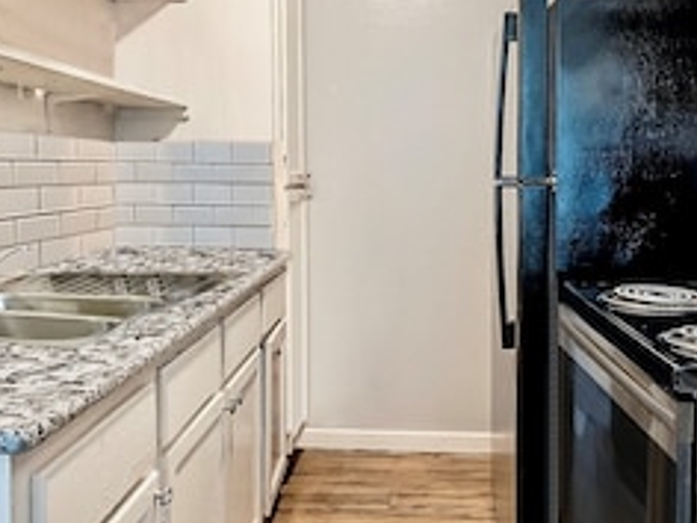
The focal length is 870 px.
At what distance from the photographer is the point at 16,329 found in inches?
74.8

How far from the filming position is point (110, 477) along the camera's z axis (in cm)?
129

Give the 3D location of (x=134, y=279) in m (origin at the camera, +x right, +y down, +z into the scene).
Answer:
(-0.58, 0.04, 2.36)

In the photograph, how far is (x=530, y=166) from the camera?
2.21 meters

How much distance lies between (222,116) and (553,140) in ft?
4.43

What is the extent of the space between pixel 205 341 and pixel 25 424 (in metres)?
0.88

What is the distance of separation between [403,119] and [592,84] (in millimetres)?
1634

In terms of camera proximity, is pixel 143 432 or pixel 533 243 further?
pixel 533 243

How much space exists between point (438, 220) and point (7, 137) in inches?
75.3

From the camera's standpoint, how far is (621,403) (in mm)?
1430

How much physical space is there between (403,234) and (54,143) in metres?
1.61

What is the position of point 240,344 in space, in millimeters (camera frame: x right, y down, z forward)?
(-276, 205, 2253)

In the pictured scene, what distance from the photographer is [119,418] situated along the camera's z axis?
1327 millimetres

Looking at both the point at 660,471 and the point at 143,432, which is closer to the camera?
the point at 660,471

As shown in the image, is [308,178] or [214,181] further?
[308,178]

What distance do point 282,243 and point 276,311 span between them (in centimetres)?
33

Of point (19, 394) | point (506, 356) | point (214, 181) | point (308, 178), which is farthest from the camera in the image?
point (308, 178)

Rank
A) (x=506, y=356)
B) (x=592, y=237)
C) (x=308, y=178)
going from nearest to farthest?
(x=592, y=237), (x=506, y=356), (x=308, y=178)

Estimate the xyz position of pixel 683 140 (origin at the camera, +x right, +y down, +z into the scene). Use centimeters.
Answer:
(79, -29, 202)

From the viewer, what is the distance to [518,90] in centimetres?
228

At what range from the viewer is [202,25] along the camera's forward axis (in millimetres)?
2987

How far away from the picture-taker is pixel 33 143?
94.1 inches

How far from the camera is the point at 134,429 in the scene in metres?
1.40
